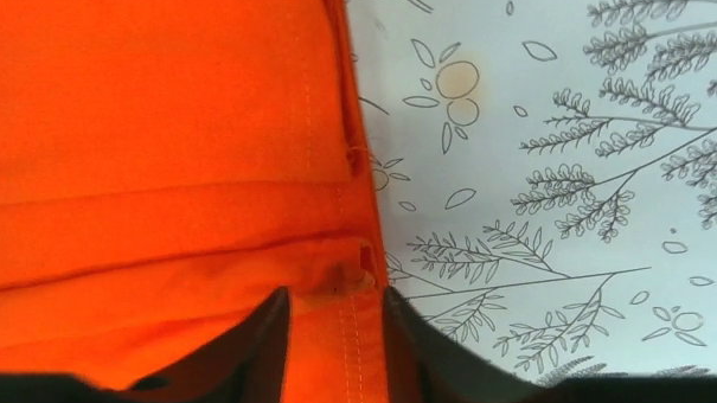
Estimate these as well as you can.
the orange cloth at (164, 157) from gripper fingertips:
8cm
